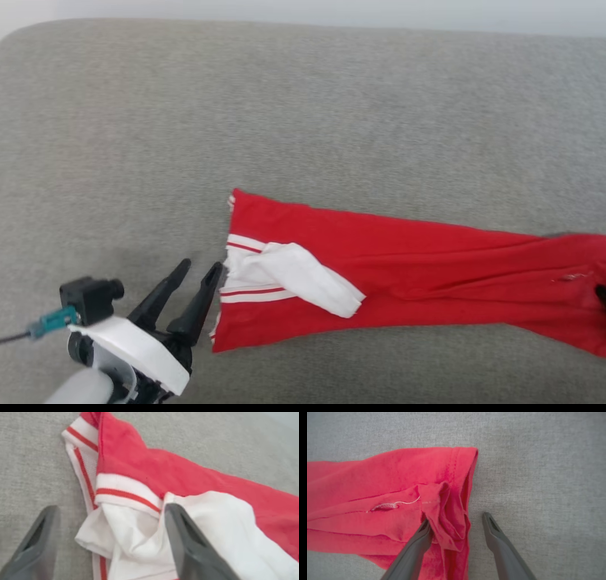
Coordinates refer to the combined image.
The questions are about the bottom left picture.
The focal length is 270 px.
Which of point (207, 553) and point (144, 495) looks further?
point (144, 495)

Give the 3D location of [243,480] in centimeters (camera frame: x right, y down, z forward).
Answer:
(9.4, -1.7, 28.6)

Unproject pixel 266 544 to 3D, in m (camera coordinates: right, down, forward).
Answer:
(0.072, 0.030, 0.182)

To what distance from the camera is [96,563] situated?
155mm

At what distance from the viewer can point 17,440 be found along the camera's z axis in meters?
0.164

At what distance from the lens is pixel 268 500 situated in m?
0.293

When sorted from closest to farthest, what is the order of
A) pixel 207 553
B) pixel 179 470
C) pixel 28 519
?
pixel 207 553
pixel 28 519
pixel 179 470

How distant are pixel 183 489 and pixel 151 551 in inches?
3.16

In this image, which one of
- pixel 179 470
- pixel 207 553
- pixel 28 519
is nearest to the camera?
pixel 207 553

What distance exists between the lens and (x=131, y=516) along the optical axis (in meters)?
0.144

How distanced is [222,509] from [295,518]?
0.163 meters

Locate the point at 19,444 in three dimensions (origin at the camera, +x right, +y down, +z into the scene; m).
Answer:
(-0.084, -0.033, 0.163)

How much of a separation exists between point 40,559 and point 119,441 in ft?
0.347

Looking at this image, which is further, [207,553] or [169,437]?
[169,437]

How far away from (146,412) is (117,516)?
16.2cm

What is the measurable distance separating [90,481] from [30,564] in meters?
0.103

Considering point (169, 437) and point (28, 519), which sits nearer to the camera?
point (28, 519)

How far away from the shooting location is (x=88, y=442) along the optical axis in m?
0.179

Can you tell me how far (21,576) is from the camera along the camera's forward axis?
7.2 cm

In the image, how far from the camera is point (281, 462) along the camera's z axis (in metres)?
0.405

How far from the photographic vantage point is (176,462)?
21.8cm

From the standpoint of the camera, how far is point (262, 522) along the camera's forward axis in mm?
253

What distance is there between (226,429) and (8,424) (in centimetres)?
27.5
